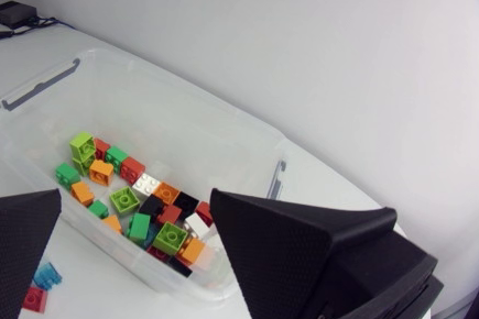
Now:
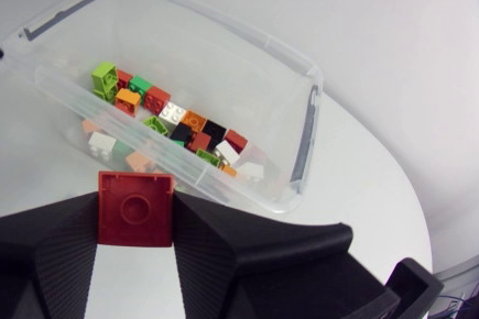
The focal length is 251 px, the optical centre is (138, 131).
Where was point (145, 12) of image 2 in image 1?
[121, 86]
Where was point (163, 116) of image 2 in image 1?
[136, 187]
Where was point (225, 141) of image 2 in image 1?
[195, 213]
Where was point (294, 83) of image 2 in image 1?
[264, 155]
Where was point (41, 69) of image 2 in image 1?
[10, 145]
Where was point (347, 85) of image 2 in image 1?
[335, 144]
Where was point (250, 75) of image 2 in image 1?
[220, 149]
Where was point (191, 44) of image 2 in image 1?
[163, 119]
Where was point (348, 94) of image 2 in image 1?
[336, 152]
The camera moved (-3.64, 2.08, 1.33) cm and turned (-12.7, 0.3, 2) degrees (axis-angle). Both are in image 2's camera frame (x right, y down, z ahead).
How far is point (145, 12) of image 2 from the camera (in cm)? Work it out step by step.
Match in image 1: (121, 86)
Lens distortion: too large to triangulate
Depth by eye ≈ 29.0 cm
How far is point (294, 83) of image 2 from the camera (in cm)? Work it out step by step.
Match in image 1: (264, 155)
Lens distortion: too large to triangulate
Depth by eye ≈ 23.6 cm
